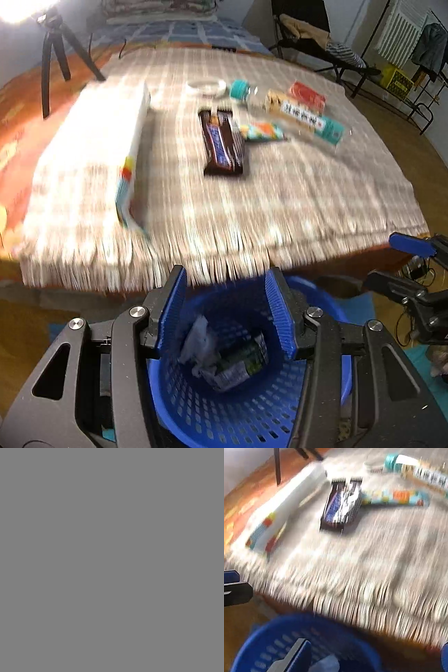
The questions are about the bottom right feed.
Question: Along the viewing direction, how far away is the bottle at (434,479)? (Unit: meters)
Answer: 0.205 meters

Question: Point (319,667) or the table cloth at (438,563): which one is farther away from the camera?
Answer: point (319,667)

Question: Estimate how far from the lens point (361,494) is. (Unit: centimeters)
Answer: 26.5 centimeters

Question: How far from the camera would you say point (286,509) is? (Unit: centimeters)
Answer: 30.0 centimeters

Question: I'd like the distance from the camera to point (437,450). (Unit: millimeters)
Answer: 349 millimeters

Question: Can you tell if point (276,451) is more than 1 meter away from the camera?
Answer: no

